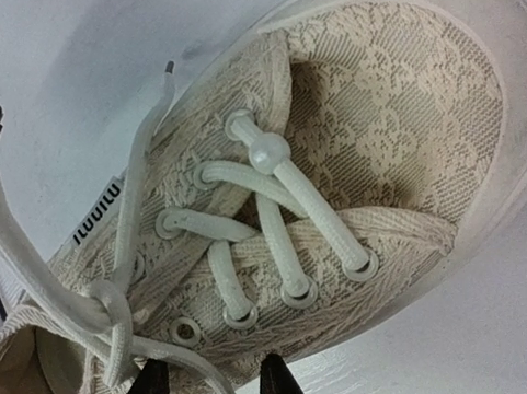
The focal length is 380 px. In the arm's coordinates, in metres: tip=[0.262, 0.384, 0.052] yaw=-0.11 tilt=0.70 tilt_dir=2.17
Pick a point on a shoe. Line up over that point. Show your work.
Shoe: at (388, 113)
Spot straight below the gripper: (223, 367)
Gap right in the picture ≈ 0.041 m
Gap up in the picture ≈ 0.068 m
Picture right, in the arm's axes = (cos(yaw), sin(yaw)) = (cos(-0.11), sin(-0.11)) = (0.994, -0.110)
Picture up, in the arm's axes = (-sin(yaw), cos(yaw)) = (0.110, 0.994)
Move = gap right × picture right + gap up × picture up = 0.041 × (0.994, -0.110) + 0.068 × (0.110, 0.994) = (0.048, 0.063) m
New position = tip + move = (0.262, 0.384) + (0.048, 0.063) = (0.310, 0.447) m
Length of the move = √(0.048² + 0.063²) = 0.079 m
Lined up before the move (within 0.02 m)? 0.079 ≥ 0.02, so no
